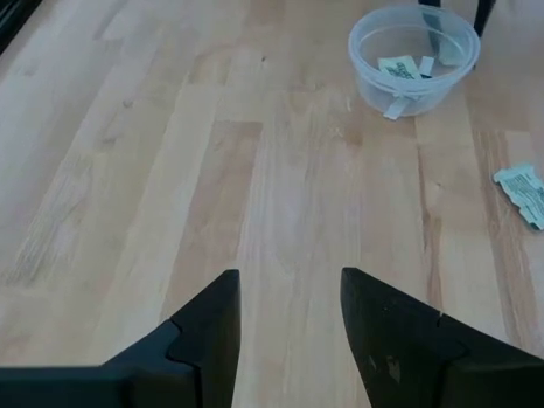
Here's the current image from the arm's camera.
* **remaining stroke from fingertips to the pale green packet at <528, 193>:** 7.2 inches
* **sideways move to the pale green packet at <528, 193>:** right: 7.9 inches
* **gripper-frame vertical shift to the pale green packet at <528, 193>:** down: 1.1 inches
